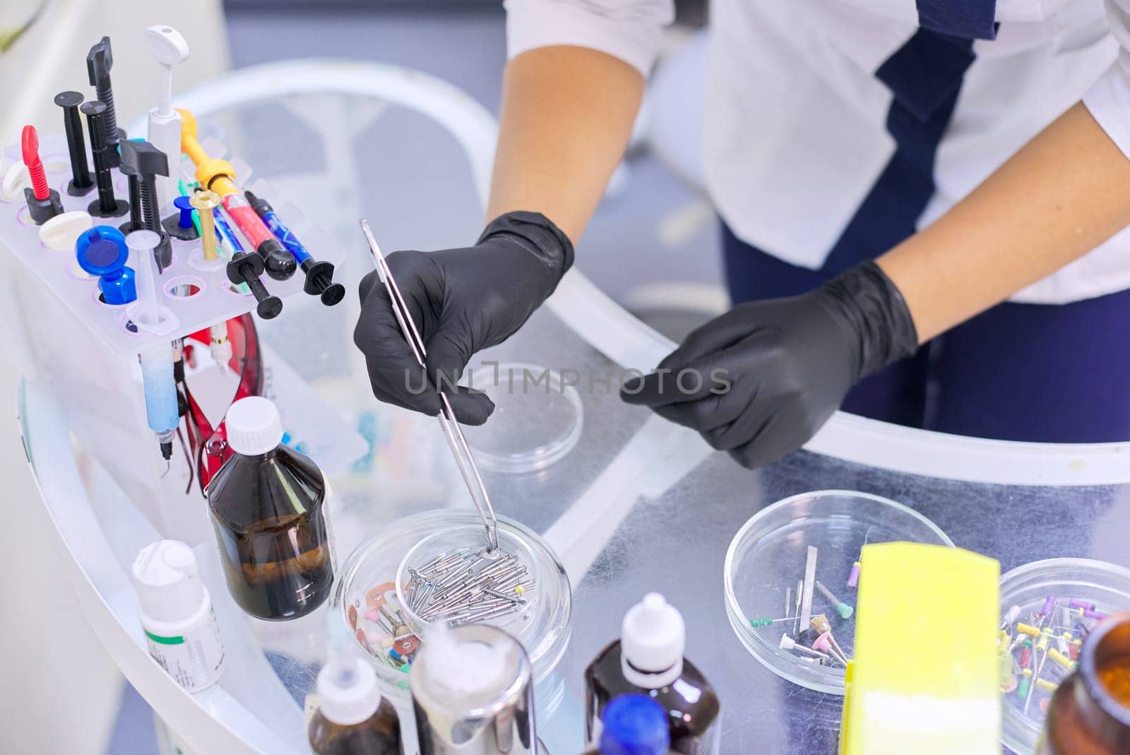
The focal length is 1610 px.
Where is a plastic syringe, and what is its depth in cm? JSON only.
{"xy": [157, 355], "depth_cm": 67.4}
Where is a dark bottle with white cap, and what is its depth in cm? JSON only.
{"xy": [269, 519], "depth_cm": 64.7}
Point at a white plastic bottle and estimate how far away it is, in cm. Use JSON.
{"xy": [178, 613], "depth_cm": 62.7}
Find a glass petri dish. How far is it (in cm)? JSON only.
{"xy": [409, 630], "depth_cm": 66.0}
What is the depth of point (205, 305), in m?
0.678
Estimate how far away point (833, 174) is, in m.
0.940
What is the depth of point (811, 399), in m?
0.748
